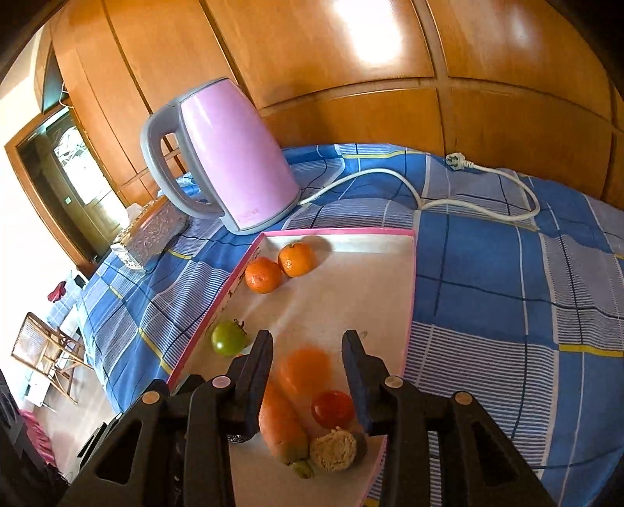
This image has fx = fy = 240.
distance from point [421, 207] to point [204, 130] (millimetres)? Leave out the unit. 296
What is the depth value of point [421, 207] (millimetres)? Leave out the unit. 264
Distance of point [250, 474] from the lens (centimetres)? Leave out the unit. 13.4
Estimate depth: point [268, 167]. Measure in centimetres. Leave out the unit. 32.1
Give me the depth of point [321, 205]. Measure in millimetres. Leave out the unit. 346
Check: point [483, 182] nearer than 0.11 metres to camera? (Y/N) N
